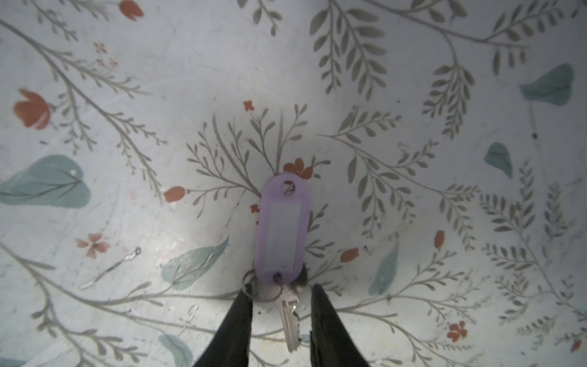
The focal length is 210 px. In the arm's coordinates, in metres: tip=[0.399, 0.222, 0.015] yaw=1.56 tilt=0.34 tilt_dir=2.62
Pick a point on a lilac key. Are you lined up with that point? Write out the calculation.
Lilac key: pixel (284, 216)
Where the gripper would land: (284, 290)
Gap right in the image ≈ 0.000 m
Gap up in the image ≈ 0.036 m
Image right, in the arm's axes = (cos(yaw), sin(yaw)) = (cos(1.56), sin(1.56)) = (0.011, 1.000)
Image up, in the arm's axes = (-sin(yaw), cos(yaw)) = (-1.000, 0.011)
Move = gap right × image right + gap up × image up = 0.000 × (0.011, 1.000) + 0.036 × (-1.000, 0.011) = (-0.036, 0.000) m
Target = tip + move = (0.399, 0.222) + (-0.036, 0.000) = (0.363, 0.222) m
Distance to move = √((-0.036)² + 0.000²) = 0.036 m
Lined up (within 0.02 m)? 0.036 ≥ 0.02, so no
